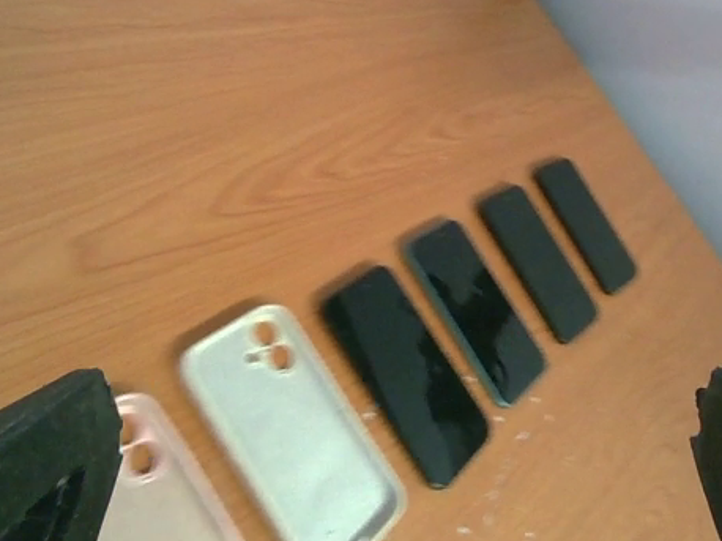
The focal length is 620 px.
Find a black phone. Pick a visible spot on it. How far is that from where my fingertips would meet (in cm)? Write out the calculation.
Where the fingertips would meet: at (404, 407), depth ≈ 9.5 cm
Black phone: at (514, 223), depth ≈ 57.1 cm
Forward = object depth − fingertip depth = 57.1 − 9.5 = 47.6 cm
Right of the fingertips ≈ 10.9 cm
Down from the fingertips ≈ 0.4 cm
Straight-line distance = √(forward² + right² + down²) = √(47.6² + 10.9² + 0.4²) = 48.8 cm
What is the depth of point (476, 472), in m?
0.425
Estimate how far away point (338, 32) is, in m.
0.582
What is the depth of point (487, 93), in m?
0.672
